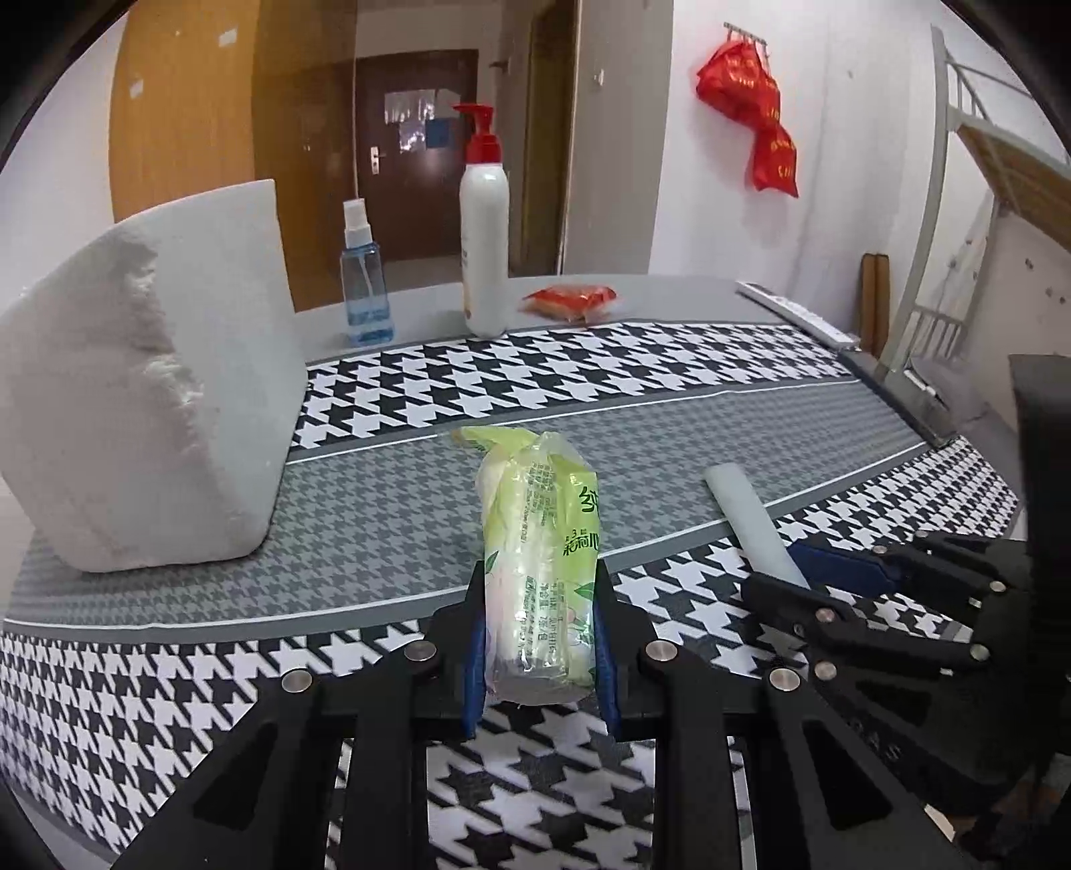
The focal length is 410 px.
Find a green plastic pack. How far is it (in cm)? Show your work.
Location: (537, 490)
Opposite edges: (484, 568), (598, 554)
Apparent span = √((598 − 484)² + (568 − 554)²) = 115 px
Actual span ≈ 3.1 cm
Distance from the camera = focal length × actual span ÷ apparent span = 410 × 3.1 ÷ 115 = 11.1 cm
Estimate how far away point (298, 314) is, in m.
0.391
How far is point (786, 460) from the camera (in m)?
0.232
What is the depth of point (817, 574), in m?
0.155
